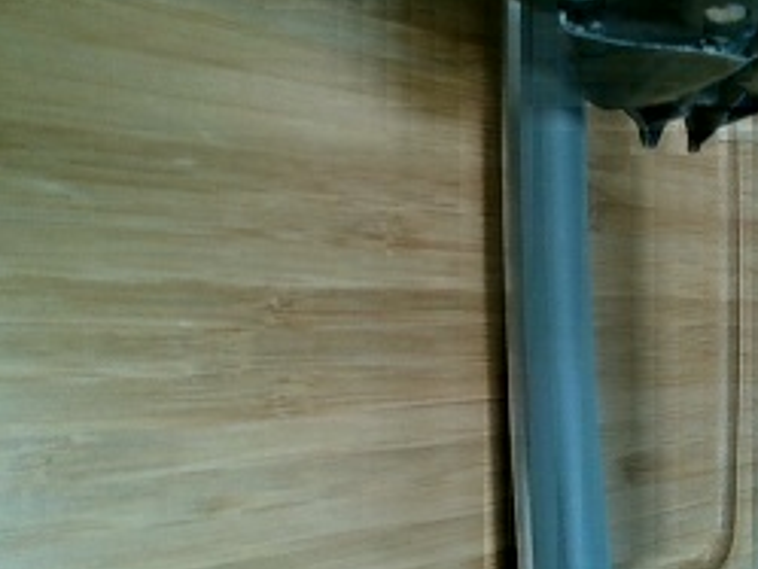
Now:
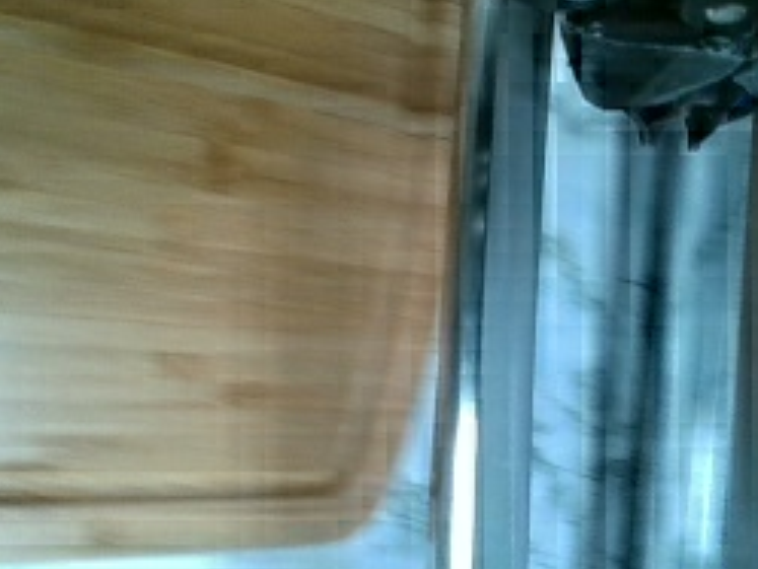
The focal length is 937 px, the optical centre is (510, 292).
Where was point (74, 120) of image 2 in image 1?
[472, 160]
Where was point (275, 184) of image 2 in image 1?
[642, 216]
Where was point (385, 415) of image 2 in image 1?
[745, 469]
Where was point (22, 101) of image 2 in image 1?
[424, 142]
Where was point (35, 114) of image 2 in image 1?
[436, 156]
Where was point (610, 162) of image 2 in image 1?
out of view
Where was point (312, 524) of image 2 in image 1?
out of view
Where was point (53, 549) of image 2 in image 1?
out of view
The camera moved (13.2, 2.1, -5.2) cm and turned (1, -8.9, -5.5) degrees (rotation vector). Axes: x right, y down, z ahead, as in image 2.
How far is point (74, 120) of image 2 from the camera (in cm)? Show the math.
Match in image 1: (472, 160)
Lens distortion: small
With the camera's turn undone = (472, 160) rotated by (-1, 8.9, 5.5) degrees = (630, 180)
Disparity in x = 630 - 74 = 556 px
Pixels from centre = 630 - 510 = 120 px
Depth = (focal length * move right - pixels from centre * move ahead) / disparity = (937 * 13.2 - 120 * (-5.2)) / 556 = (12368.4 - (-624)) / 556 = 12992.4 / 556 = 23.4 cm
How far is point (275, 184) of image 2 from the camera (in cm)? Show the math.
Match in image 1: (642, 216)
Lens distortion: small
With the camera's turn undone = (642, 216) rotated by (-1, 8.9, 5.5) degrees = (801, 251)
Disparity in x = 801 - 275 = 526 px
Pixels from centre = 801 - 510 = 291 px
Depth = (focal length * move right - pixels from centre * move ahead) / disparity = (937 * 13.2 - 291 * (-5.2)) / 526 = (12368.4 - (-1513.2)) / 526 = 13881.6 / 526 = 26.4 cm
